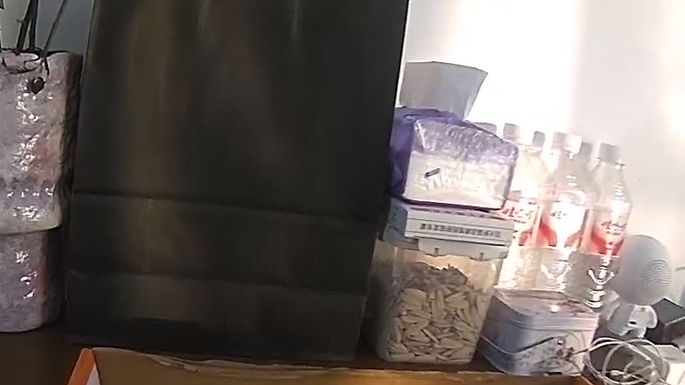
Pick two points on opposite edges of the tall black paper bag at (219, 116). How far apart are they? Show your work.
Physical size ≈ 24.9 cm
Opposite edges: (81, 101), (388, 136)
Apparent size = √((388 - 81)² + (136 - 101)²) = 309 px
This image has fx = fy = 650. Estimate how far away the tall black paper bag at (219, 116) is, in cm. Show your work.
Depth = focal length × physical size / apparent size = 650 × 24.9 / 309 = 52.4 cm
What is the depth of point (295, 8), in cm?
48.3
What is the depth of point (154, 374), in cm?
37.7
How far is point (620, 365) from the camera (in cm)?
60.3
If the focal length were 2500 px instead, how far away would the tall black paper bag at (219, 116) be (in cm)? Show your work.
Depth = focal length × physical size / apparent size = 2500 × 24.9 / 309 = 201.5 cm
